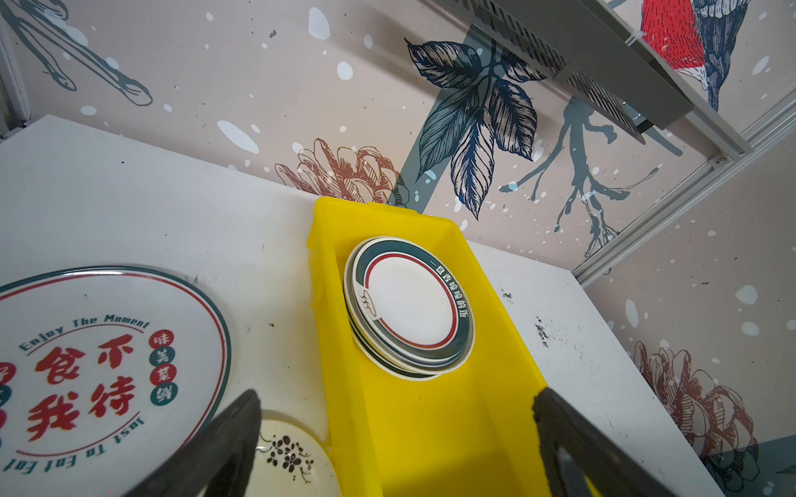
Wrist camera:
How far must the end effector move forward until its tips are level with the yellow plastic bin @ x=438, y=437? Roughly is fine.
About 0.13 meters, forward only.
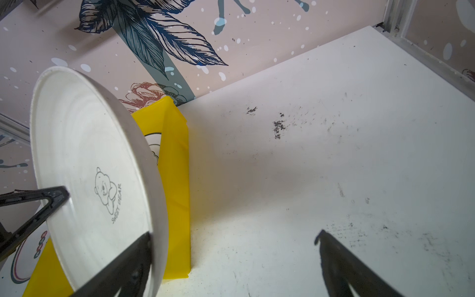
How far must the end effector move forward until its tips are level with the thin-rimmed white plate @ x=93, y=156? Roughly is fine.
About 0.08 meters, forward only.
